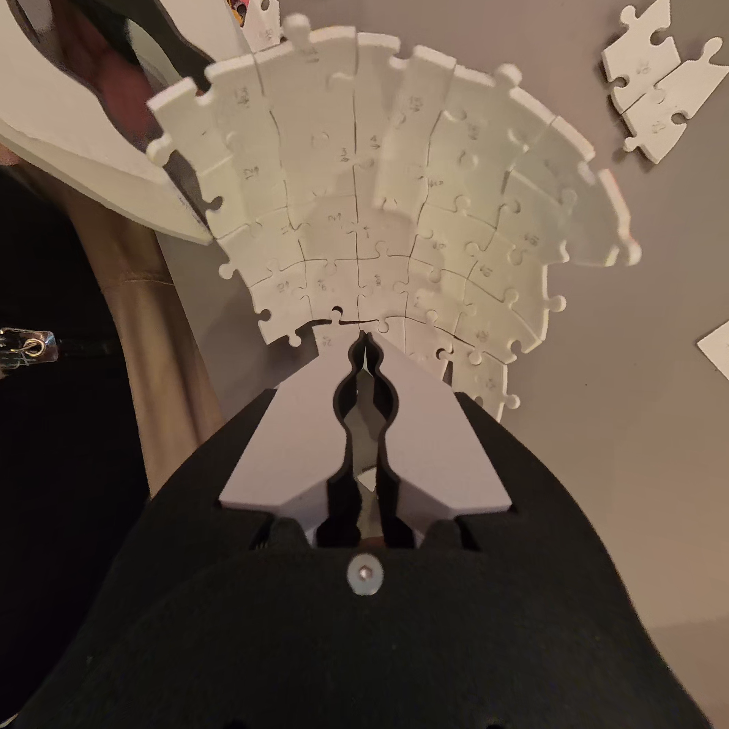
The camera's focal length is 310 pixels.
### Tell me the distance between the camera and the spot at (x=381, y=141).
95 mm

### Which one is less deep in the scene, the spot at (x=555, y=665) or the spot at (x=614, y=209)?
The spot at (x=555, y=665)

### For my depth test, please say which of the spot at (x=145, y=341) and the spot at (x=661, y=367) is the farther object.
The spot at (x=145, y=341)

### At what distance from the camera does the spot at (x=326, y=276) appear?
136 mm

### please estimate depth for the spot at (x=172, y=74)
117 mm

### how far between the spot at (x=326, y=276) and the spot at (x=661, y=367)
151 mm

